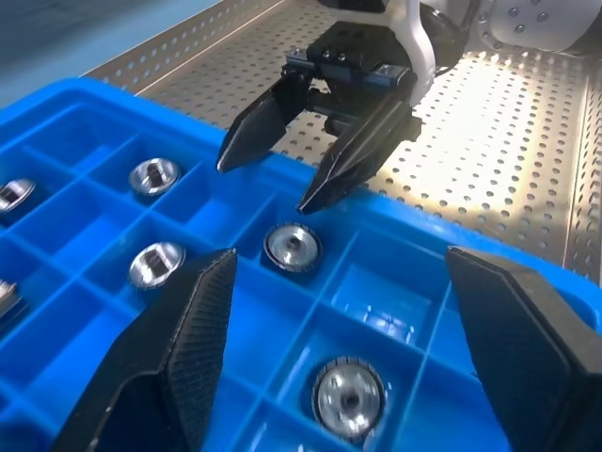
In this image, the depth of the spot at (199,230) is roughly 0.240 meters.
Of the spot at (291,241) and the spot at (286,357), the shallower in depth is the spot at (286,357).
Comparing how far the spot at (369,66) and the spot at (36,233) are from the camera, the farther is the spot at (36,233).
